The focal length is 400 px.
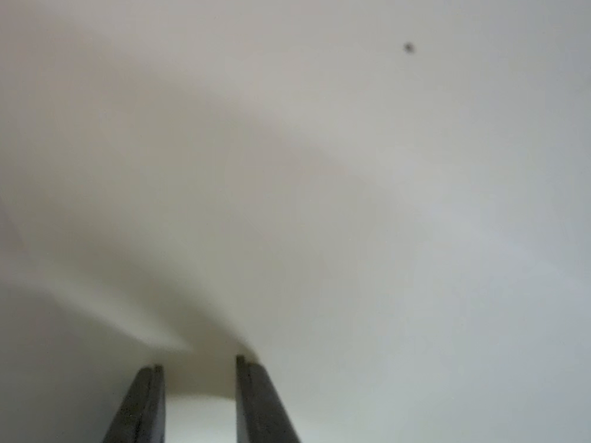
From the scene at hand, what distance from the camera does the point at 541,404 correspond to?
12.2cm

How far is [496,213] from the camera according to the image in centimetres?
10.4

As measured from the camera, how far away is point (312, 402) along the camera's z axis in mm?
97

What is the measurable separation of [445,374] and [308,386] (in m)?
0.032

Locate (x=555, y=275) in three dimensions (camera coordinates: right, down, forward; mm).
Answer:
(60, 11, 117)

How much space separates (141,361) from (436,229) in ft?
0.234

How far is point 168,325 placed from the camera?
8.9 cm

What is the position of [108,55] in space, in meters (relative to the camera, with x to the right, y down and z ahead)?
(-0.039, -0.033, 0.075)

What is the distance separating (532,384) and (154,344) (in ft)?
0.303

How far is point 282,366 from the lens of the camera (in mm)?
95

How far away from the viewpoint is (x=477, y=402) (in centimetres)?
11.1

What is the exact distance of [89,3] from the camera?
0.072 meters

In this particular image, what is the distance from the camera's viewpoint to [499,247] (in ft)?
0.347

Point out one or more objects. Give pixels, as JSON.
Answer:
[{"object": "top yellow sheet", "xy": [294, 132]}]

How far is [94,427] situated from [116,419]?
0.014 metres
